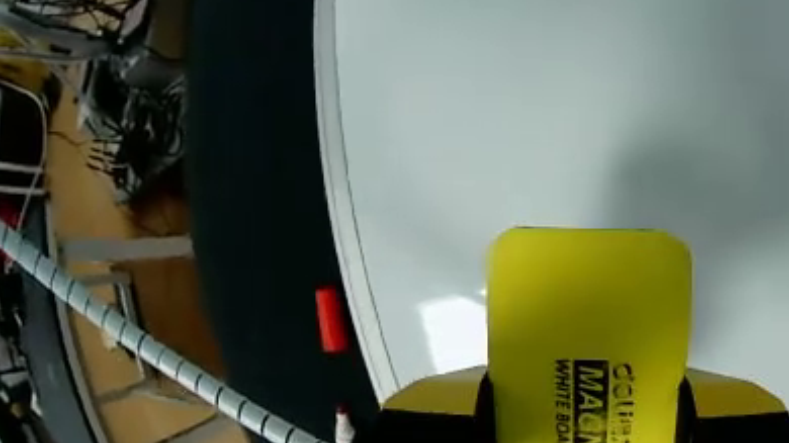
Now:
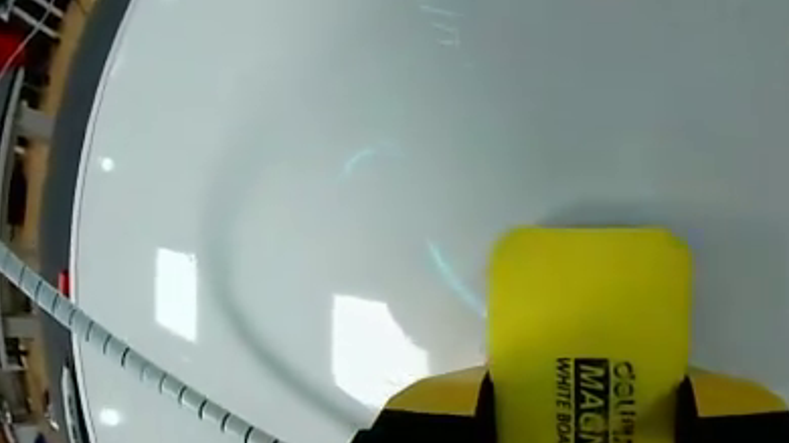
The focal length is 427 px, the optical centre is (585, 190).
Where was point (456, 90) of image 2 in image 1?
out of view
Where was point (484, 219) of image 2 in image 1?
out of view
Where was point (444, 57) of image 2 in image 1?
out of view
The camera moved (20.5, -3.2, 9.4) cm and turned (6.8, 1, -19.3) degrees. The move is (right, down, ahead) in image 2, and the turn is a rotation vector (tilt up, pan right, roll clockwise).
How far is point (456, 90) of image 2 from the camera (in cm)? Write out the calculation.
Match in image 1: out of view, so can't triangulate
Depth by eye: about 13.4 cm
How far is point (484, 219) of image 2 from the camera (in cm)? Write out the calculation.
Match in image 1: out of view, so can't triangulate
Depth by eye: about 12.7 cm
